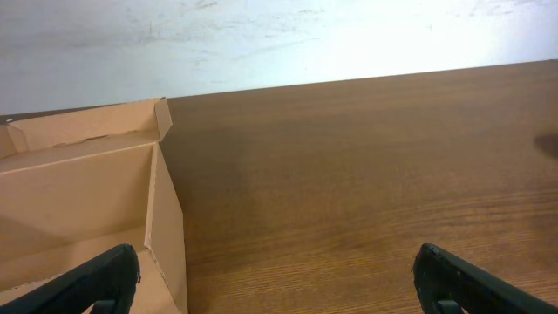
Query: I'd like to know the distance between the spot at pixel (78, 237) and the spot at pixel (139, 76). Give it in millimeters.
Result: I'd say 371 millimeters.
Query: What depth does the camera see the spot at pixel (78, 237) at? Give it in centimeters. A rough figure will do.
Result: The spot at pixel (78, 237) sits about 30 centimeters away.
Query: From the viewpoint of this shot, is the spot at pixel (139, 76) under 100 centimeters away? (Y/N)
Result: Y.
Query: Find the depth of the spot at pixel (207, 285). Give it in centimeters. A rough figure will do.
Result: It's roughly 26 centimeters from the lens.
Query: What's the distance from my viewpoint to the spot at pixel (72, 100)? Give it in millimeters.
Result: Depth: 578 millimeters.
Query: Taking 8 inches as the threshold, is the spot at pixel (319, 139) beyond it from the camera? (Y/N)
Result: Y.
